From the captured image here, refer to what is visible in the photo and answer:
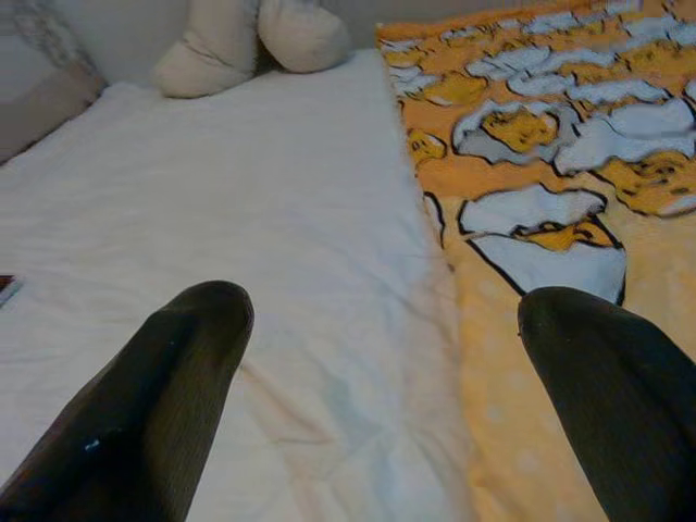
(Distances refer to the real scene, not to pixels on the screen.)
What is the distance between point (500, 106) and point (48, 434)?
0.689 meters

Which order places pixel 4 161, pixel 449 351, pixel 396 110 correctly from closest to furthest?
1. pixel 449 351
2. pixel 396 110
3. pixel 4 161

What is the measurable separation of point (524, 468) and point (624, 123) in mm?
489

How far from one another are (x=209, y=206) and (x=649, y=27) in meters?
0.854

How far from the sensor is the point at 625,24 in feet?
2.789

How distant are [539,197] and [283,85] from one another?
0.668 meters

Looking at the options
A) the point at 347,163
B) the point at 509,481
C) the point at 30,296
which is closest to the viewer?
the point at 509,481

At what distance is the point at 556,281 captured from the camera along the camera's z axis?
309 mm

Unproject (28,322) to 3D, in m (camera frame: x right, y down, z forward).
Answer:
(-0.326, 0.061, 0.443)

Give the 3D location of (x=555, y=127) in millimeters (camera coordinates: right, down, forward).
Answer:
(260, -172, 562)

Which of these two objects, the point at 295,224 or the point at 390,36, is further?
the point at 390,36

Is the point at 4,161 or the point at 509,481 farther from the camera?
the point at 4,161

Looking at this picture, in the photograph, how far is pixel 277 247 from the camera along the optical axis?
481mm

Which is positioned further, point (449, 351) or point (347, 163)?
point (347, 163)

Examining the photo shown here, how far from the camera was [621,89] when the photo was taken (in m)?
0.625

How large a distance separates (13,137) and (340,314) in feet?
2.890

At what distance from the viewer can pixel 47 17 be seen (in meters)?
1.032

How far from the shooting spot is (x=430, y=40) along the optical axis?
3.222 feet

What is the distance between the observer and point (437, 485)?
264 millimetres

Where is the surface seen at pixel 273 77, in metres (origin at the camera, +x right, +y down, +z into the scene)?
(-0.177, -0.416, 0.991)

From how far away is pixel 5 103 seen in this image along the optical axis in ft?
2.864

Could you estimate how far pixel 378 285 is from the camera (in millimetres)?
407

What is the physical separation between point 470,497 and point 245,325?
19.4cm
